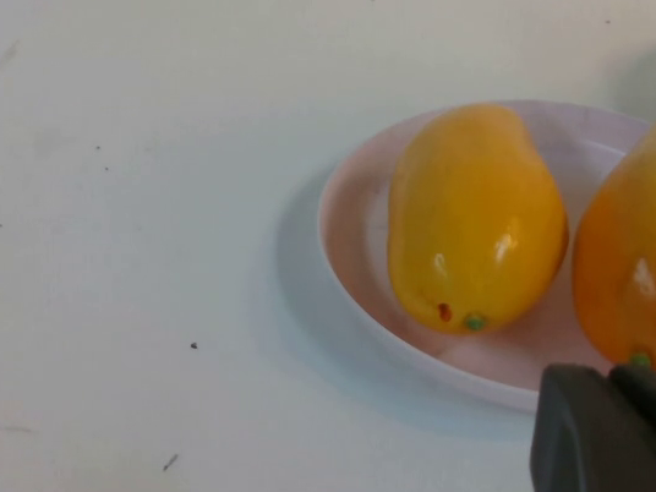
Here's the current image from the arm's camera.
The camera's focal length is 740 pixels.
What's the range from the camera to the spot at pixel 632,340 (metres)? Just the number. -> 0.235
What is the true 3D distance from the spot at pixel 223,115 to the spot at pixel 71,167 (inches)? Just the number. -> 3.4
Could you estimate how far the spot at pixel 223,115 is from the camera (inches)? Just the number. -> 16.4
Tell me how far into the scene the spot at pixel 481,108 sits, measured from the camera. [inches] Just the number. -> 11.8
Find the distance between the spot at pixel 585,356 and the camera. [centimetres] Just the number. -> 27.3
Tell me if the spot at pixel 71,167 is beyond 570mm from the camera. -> no
